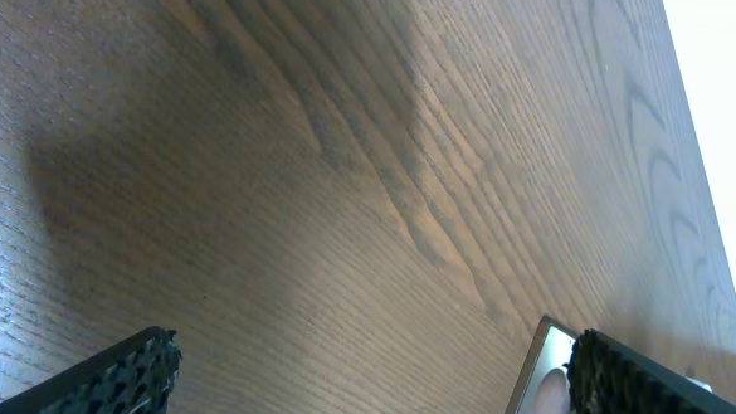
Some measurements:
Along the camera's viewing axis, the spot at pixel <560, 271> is 0.324 m out.
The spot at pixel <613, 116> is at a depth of 0.346 m.
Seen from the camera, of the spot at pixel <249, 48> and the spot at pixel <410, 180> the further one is the spot at pixel <410, 180>.
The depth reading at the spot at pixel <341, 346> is 0.206 m.
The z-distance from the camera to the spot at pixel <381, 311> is 0.219 m.
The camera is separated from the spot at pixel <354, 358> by 0.211 m.
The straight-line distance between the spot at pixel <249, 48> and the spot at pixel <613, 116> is 0.318 m.
